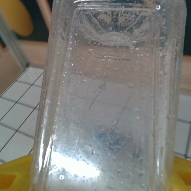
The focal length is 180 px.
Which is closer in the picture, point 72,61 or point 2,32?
point 72,61

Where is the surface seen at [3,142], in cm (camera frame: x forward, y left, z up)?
(58.0, 29.6, -15.2)

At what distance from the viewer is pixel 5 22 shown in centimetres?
75.2

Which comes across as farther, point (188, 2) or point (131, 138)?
point (188, 2)

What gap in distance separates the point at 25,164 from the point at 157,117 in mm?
57

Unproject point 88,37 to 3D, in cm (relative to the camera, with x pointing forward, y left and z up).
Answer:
(7.7, 0.3, 2.4)

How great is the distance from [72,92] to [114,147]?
0.027 m

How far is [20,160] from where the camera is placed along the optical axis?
81mm

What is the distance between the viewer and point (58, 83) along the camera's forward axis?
0.246 ft

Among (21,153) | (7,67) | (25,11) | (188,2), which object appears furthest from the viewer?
(7,67)

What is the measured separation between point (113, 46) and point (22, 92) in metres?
0.728

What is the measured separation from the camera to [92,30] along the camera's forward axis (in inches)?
3.01

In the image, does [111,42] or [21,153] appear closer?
[111,42]

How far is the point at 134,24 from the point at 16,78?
83.2 centimetres

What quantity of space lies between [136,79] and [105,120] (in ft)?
0.066

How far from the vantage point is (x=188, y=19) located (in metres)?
0.445

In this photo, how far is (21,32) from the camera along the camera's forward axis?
76.1 centimetres

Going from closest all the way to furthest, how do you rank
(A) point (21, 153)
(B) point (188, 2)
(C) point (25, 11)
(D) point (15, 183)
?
(D) point (15, 183), (B) point (188, 2), (A) point (21, 153), (C) point (25, 11)

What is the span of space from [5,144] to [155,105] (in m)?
0.612

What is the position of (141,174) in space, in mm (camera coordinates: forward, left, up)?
(64, -16, -28)

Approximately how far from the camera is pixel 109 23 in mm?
76

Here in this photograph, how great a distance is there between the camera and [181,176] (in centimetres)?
6.8

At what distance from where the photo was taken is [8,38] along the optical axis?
796 millimetres
